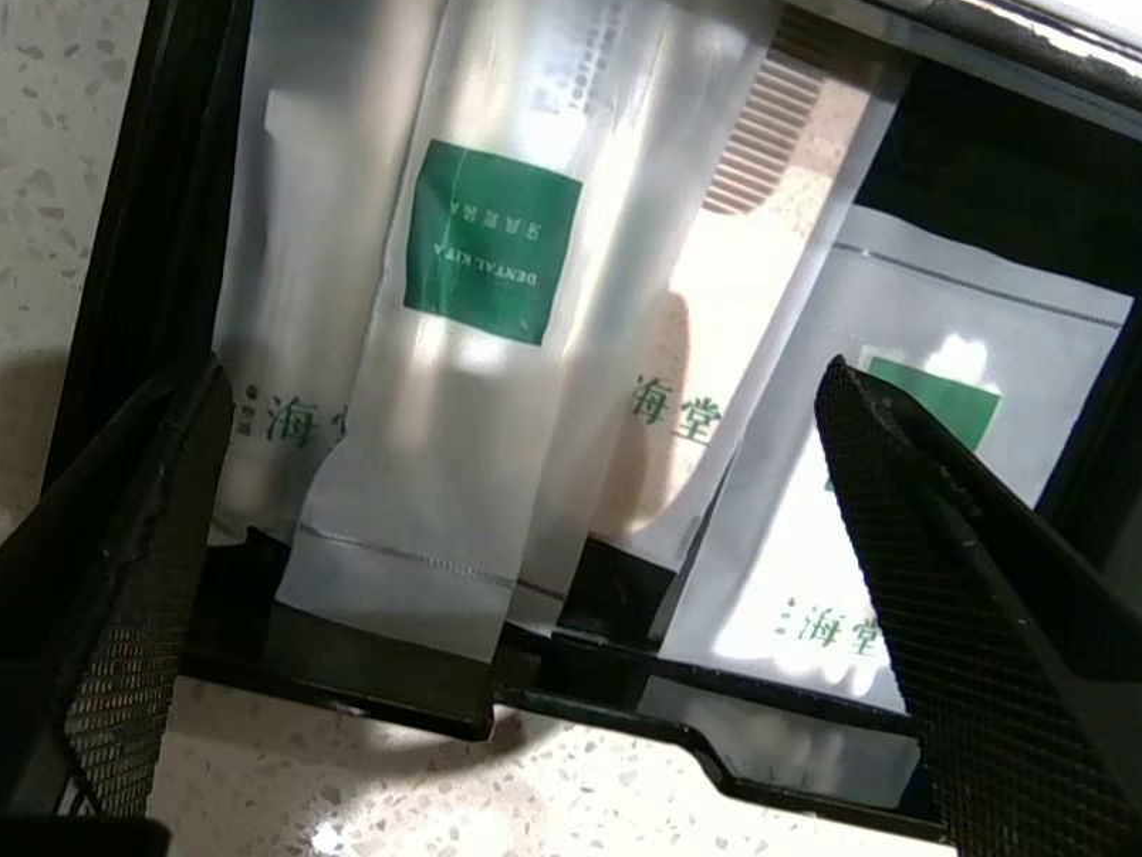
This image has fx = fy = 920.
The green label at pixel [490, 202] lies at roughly 154 millimetres from the camera.
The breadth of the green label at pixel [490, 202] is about 27 millimetres.
